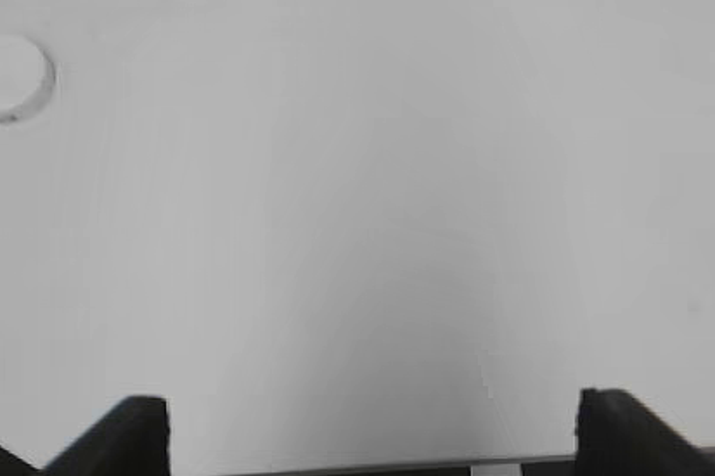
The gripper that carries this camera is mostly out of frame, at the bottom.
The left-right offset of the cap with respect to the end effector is 0.150 m to the left.
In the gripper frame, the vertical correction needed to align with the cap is 0.002 m up.
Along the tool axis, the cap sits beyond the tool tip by 0.265 m.
